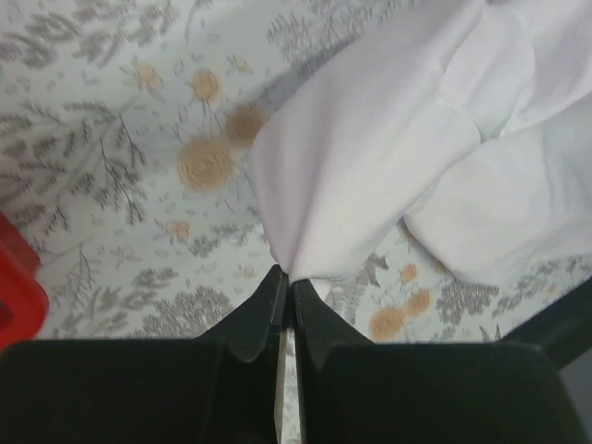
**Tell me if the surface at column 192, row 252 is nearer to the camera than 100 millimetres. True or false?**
False

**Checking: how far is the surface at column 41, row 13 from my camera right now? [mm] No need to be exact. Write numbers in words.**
Two hundred nineteen millimetres

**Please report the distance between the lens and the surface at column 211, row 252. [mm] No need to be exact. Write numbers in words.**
Two hundred ninety-six millimetres

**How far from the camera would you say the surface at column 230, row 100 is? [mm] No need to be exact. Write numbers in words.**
Two hundred sixty-nine millimetres

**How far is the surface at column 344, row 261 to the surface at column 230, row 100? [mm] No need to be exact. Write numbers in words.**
One hundred seventy-four millimetres

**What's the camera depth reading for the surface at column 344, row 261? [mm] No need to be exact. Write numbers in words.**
One hundred forty-four millimetres

